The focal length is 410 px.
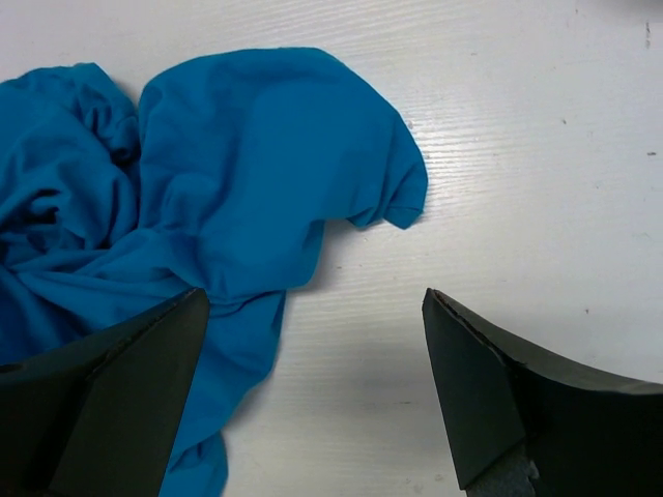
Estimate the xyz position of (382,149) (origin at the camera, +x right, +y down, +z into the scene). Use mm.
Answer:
(29, -59, 228)

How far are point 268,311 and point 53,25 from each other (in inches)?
10.72

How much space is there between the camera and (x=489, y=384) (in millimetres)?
90

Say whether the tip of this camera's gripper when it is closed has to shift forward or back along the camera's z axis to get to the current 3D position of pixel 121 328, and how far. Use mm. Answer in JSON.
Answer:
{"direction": "back", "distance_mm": 48}

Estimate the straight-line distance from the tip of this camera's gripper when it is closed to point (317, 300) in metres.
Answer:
0.12

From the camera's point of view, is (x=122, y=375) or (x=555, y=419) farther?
(x=122, y=375)

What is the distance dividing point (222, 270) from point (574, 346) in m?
0.22

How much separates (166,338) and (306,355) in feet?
0.55

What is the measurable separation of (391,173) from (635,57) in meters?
0.16

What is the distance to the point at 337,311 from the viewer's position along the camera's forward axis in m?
0.27

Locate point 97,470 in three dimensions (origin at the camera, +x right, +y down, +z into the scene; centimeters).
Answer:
(-4.7, 4.4, 8.1)

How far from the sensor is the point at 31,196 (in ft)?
0.72

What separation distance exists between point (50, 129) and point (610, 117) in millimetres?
334

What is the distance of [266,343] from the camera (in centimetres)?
26.6

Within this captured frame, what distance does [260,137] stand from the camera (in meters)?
0.25

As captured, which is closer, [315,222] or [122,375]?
[122,375]

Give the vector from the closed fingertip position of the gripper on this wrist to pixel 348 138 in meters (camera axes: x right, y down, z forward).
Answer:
(0.016, -0.082, 0.077)

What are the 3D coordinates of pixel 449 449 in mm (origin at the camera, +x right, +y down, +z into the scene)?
(75, 124, 256)

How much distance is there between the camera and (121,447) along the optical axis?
9.0 centimetres

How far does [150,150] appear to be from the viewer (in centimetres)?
24.8

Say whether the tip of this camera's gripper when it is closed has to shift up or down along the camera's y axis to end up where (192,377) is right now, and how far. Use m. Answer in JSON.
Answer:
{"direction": "down", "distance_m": 0.024}

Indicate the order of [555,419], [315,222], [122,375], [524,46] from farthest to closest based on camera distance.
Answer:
[524,46]
[315,222]
[122,375]
[555,419]

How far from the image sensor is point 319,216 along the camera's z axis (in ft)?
0.72

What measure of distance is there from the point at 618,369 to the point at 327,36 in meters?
0.27

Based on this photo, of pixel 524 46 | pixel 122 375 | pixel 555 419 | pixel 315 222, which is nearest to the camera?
pixel 555 419

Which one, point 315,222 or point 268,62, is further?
point 268,62

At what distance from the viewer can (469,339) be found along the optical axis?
0.10 meters
